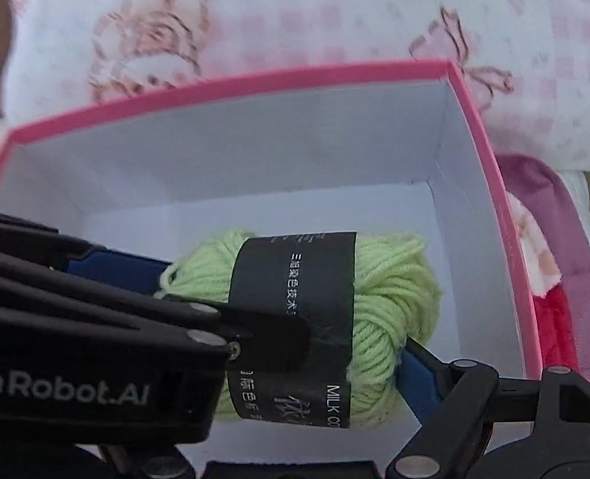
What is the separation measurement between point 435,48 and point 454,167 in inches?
3.18

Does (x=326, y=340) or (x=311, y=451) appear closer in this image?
(x=326, y=340)

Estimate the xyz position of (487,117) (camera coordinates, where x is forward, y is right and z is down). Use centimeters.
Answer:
(24.7, 12.1, -7.7)

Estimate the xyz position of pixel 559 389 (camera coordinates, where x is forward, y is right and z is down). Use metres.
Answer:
(0.073, 0.054, 0.030)

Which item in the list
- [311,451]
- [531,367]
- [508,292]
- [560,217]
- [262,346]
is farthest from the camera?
[560,217]

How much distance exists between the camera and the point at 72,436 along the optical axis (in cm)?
5.6

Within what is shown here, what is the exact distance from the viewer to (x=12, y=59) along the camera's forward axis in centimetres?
27.5

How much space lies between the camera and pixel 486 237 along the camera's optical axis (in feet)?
0.551

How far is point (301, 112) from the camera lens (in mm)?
219

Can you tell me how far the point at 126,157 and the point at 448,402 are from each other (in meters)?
0.231

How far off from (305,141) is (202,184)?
0.249 feet

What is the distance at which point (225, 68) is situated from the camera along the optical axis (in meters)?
0.255

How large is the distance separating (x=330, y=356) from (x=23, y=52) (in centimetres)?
32.6

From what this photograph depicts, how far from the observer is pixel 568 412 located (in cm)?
7.2

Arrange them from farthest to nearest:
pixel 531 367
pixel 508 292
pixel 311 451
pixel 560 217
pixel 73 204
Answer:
pixel 73 204 → pixel 560 217 → pixel 311 451 → pixel 508 292 → pixel 531 367

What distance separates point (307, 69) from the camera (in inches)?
7.75

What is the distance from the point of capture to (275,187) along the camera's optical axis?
0.277 m

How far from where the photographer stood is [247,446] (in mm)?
212

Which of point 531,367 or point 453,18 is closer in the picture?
point 531,367

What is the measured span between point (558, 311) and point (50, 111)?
14.30 inches

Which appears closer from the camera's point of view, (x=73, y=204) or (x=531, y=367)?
(x=531, y=367)

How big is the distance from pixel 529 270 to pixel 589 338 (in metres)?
0.056

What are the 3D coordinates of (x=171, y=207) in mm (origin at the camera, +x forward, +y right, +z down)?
(284, -83, -22)
